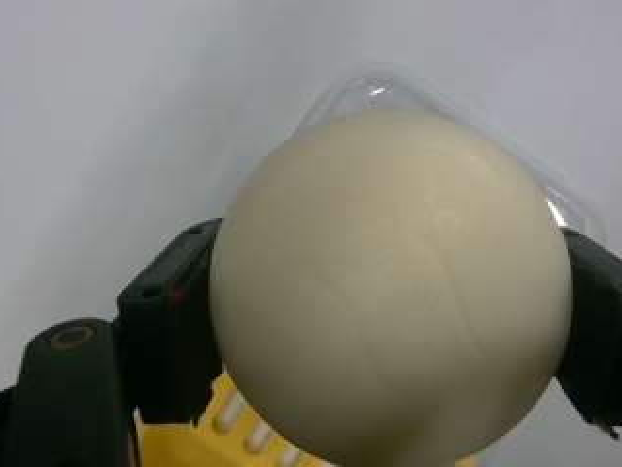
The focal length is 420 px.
the cream-white egg near (391, 283) distance to camera:
3 inches
pixel (257, 259) to the lid near (383, 92) dist:
5 inches
farther item, pixel (257, 259) vs the lid near (383, 92):
The lid near (383, 92)
the cream-white egg near (391, 283) to pixel (119, 35) dist:
8 inches
closest to lens, pixel (514, 261) or pixel (4, 316):
Pixel (514, 261)
greater camera distance (pixel (508, 292), pixel (119, 35)):
Pixel (119, 35)
pixel (261, 131) to pixel (508, 292) dist:
6 inches
